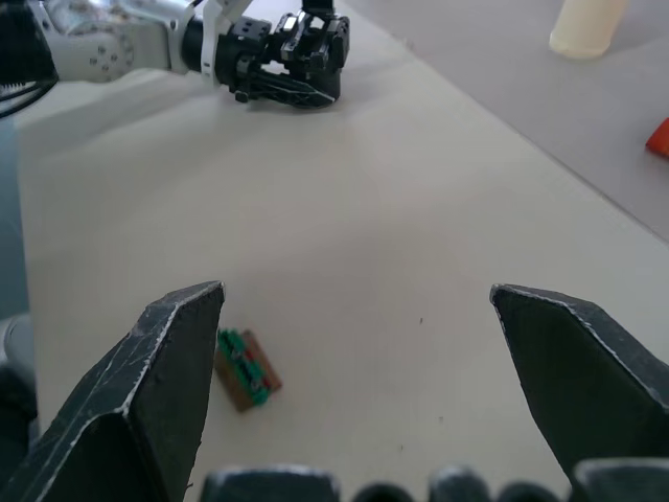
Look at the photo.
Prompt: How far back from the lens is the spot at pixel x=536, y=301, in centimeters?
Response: 8.4 centimeters

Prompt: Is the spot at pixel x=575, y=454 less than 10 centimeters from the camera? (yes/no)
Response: Yes

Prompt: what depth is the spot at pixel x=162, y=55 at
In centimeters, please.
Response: 35.7 centimeters

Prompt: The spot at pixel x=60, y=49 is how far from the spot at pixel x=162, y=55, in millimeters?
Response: 78 millimeters

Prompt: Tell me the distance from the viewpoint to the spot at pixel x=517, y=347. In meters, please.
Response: 0.092 meters

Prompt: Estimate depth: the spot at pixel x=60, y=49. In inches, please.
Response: 12.2 inches

